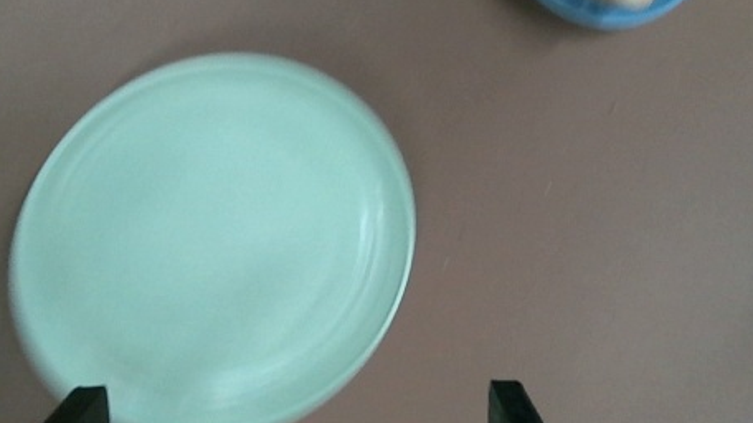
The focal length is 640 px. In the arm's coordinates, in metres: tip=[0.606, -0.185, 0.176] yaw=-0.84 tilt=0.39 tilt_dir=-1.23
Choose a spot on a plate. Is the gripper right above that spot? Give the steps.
Plate: pixel (212, 247)
Where the gripper would land: (199, 204)
Offset right in the picture ≈ 0.004 m
Offset up in the picture ≈ -0.024 m
Picture right, in the arm's axes = (cos(yaw), sin(yaw)) = (cos(-0.84), sin(-0.84)) = (0.667, -0.745)
Picture up, in the arm's axes = (-sin(yaw), cos(yaw)) = (0.745, 0.667)
Move = offset right × picture right + offset up × picture up = 0.004 × (0.667, -0.745) + (-0.024) × (0.745, 0.667) = (-0.015, -0.019) m
New position = tip + move = (0.606, -0.185) + (-0.015, -0.019) = (0.591, -0.204) m
Distance to move = √((-0.015)² + (-0.019)²) = 0.024 m
Lined up (within 0.02 m)? 0.024 ≥ 0.02, so no
